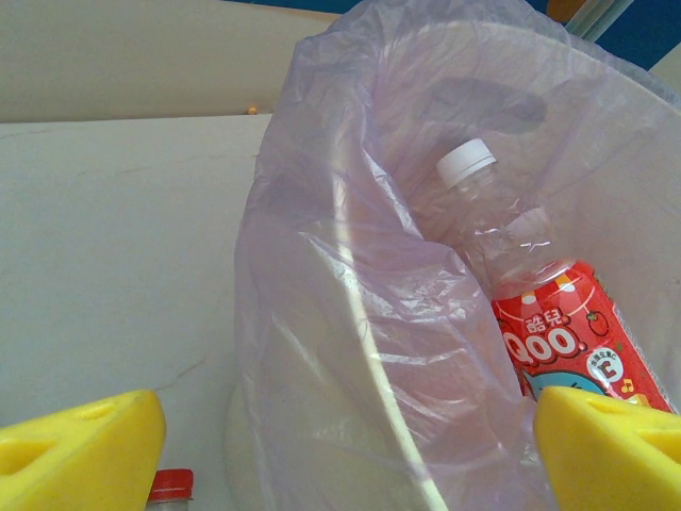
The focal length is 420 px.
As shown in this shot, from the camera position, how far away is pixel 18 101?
40.4 centimetres

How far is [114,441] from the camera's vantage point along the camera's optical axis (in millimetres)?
77

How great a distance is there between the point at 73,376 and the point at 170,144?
257 millimetres

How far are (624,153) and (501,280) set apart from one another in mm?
98

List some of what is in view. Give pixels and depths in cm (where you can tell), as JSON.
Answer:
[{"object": "bin", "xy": [319, 265]}, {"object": "Qoo-labelled bottle", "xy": [553, 319], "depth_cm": 20.8}]

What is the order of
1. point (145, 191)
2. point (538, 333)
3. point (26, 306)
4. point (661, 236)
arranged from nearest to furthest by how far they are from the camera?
point (538, 333)
point (661, 236)
point (26, 306)
point (145, 191)

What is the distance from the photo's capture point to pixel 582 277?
0.209m

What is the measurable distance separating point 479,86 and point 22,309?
360mm

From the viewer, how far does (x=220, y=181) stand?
1.494 ft

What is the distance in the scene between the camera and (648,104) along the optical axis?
0.697 feet

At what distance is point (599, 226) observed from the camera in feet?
0.843

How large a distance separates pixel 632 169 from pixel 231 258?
33.0cm

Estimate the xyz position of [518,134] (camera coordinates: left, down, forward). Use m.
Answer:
(-0.099, -0.067, 0.233)

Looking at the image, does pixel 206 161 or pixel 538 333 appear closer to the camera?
pixel 538 333

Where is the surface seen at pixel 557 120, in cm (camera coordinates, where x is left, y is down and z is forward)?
(-11.7, -7.2, 22.4)

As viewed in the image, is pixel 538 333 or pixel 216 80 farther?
pixel 216 80

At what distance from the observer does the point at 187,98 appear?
1.607ft

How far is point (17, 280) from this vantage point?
0.331 meters
